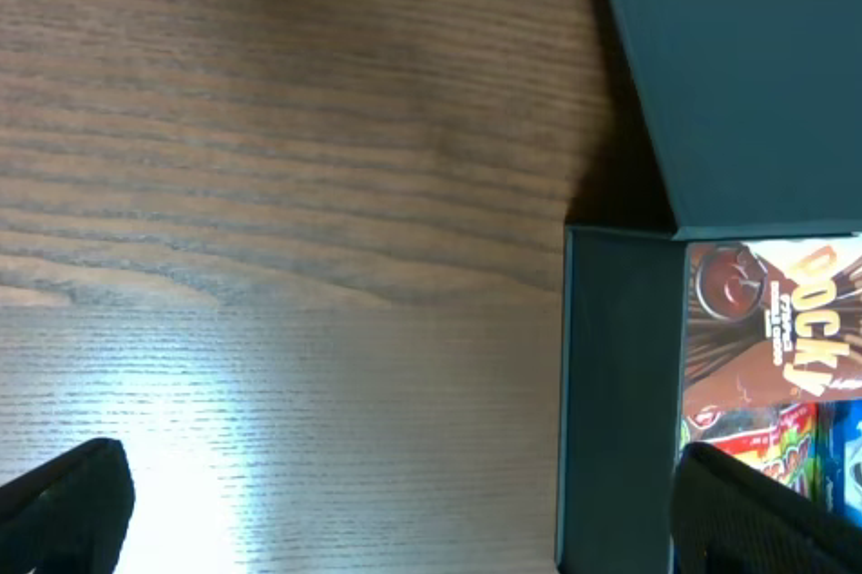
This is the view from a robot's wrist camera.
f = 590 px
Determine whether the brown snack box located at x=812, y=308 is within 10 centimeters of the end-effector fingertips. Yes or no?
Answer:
no
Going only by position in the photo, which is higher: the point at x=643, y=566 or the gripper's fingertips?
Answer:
the gripper's fingertips
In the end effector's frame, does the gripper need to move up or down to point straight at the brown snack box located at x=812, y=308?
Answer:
down
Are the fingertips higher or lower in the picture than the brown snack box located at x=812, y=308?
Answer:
lower
